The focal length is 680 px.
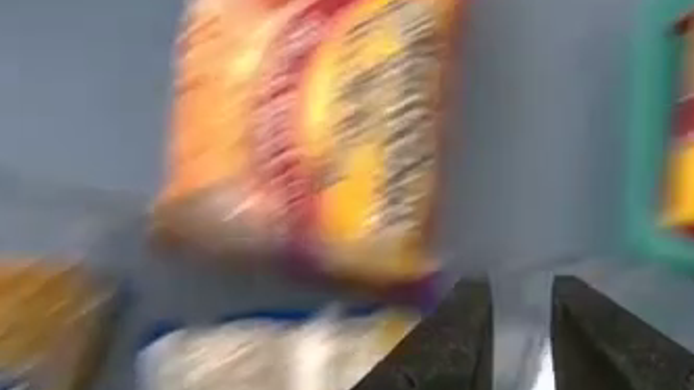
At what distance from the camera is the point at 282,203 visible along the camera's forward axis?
0.824 ft

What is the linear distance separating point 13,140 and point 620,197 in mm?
256

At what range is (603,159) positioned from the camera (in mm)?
272

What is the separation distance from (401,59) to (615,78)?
9.7 cm

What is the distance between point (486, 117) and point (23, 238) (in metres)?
0.196

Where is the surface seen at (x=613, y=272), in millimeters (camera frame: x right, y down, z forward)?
(108, 31, 259)

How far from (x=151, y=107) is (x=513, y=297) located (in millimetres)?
173

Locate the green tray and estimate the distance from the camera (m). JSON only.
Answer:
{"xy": [653, 99], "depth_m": 0.246}

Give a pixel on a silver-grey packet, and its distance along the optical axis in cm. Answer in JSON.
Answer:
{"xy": [257, 372], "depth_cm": 23.6}

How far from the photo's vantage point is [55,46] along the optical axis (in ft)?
1.047

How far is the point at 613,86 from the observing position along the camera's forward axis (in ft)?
0.916

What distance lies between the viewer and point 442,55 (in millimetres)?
265

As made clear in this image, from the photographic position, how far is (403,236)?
0.246 metres

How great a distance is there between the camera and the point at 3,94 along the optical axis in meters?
0.316

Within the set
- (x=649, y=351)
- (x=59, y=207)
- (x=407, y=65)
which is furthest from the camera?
(x=59, y=207)

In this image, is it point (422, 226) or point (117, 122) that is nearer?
point (422, 226)

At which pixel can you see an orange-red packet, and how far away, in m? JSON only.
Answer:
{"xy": [319, 117], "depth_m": 0.256}

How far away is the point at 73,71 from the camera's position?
315 millimetres

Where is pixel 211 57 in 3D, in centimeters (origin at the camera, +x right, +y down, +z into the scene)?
(-5.0, -5.3, 27.0)

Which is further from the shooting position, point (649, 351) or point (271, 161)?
point (271, 161)
